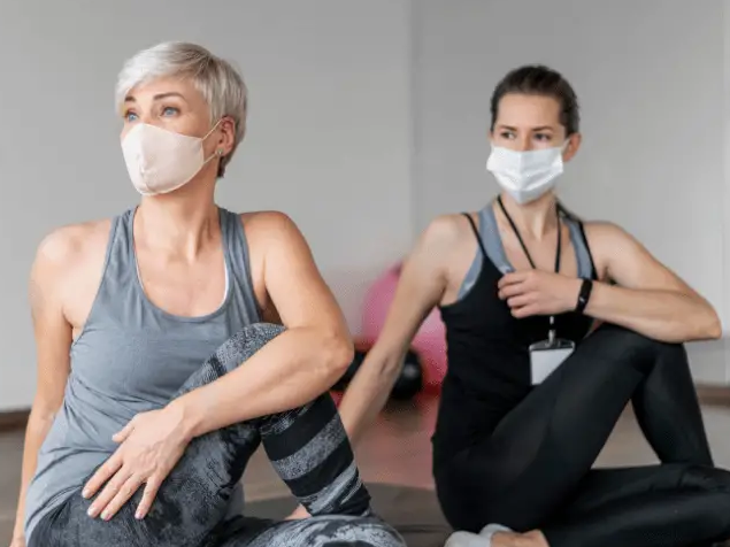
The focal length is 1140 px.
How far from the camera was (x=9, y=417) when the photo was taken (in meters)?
4.82

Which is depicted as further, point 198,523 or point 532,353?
point 532,353

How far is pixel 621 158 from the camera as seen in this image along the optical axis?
5.33 metres

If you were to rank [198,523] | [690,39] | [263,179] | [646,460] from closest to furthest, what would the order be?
[198,523], [646,460], [690,39], [263,179]

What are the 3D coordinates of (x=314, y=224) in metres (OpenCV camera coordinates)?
(-0.27, -0.26, 6.08)

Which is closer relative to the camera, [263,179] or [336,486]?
[336,486]

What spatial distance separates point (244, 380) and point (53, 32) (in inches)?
147

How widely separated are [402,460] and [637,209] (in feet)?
7.02

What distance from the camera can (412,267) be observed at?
92.2 inches

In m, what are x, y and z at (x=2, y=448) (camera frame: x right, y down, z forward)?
(-1.36, 0.66, 4.27)

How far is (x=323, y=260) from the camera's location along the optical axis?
20.1ft

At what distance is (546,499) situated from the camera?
2239mm

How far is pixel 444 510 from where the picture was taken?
242cm

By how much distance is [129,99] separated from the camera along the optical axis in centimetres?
171

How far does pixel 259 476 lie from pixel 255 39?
2858 mm

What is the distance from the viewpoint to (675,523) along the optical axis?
89.7 inches

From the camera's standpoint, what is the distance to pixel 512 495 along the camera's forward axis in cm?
225

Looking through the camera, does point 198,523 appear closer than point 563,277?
Yes

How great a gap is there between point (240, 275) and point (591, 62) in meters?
4.11

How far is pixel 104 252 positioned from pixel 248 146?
13.4ft

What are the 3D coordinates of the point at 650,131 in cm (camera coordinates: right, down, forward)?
(128, -64, 516)

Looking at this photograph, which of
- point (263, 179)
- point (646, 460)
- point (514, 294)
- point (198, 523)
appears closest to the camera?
point (198, 523)

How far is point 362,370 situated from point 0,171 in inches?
117
